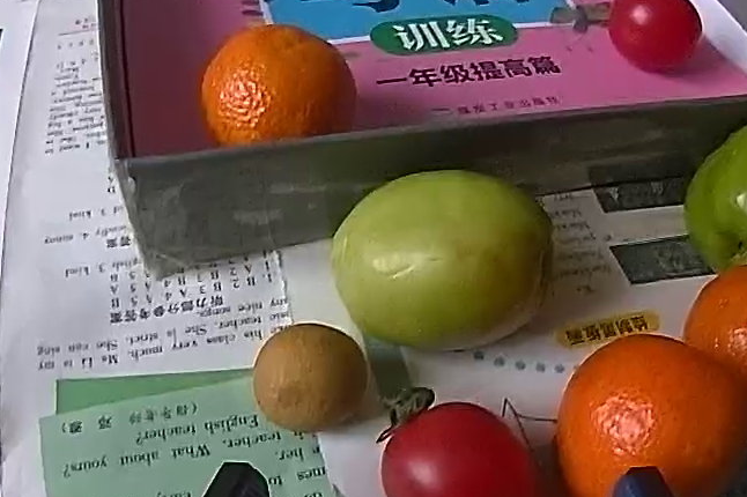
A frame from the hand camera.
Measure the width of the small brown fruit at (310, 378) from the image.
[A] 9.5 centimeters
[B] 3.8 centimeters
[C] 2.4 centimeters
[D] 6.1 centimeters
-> C
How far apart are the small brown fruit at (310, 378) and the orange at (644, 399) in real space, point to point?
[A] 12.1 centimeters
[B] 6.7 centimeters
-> B
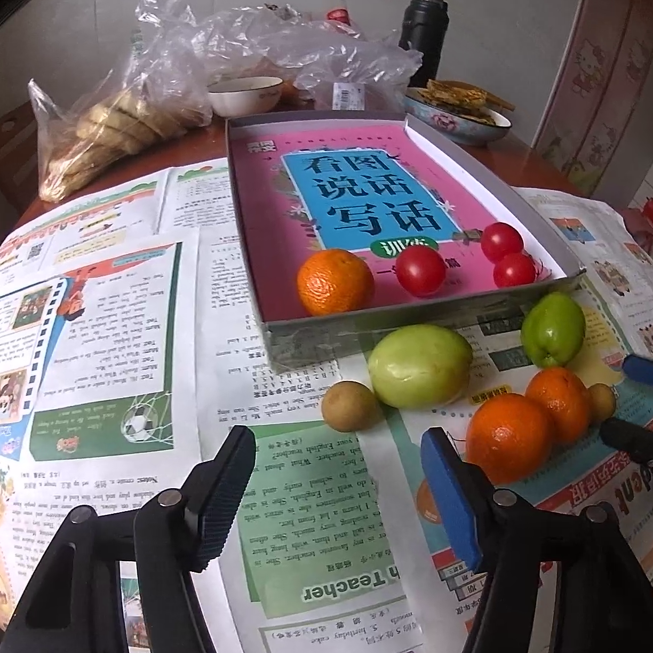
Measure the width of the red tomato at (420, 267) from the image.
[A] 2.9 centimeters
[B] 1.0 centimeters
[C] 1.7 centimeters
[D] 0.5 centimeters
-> A
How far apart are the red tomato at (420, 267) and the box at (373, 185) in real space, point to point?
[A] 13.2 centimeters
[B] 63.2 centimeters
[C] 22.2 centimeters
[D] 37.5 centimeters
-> A
